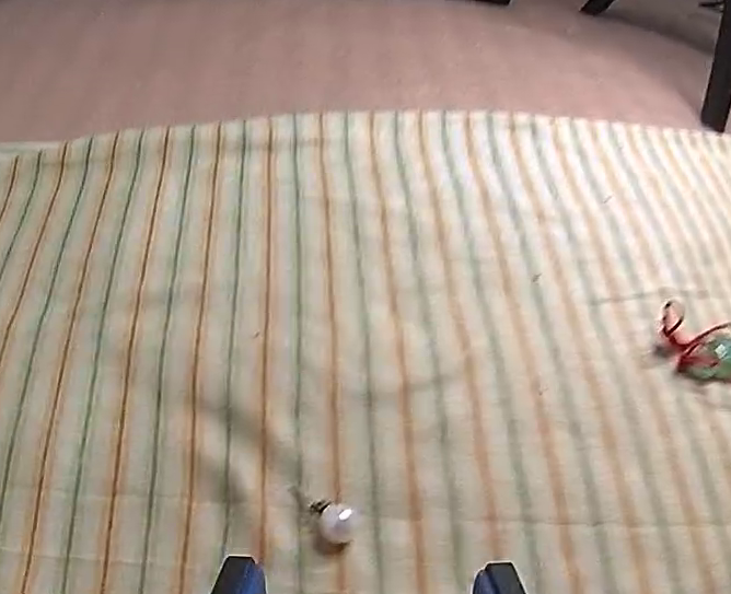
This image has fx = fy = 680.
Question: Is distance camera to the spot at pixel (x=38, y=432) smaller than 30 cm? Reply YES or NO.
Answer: YES

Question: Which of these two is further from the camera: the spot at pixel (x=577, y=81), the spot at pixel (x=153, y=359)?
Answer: the spot at pixel (x=577, y=81)

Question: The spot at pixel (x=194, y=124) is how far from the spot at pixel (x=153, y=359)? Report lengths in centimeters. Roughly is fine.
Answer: 10 cm

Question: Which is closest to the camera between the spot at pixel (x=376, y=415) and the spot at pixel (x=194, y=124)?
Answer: the spot at pixel (x=376, y=415)

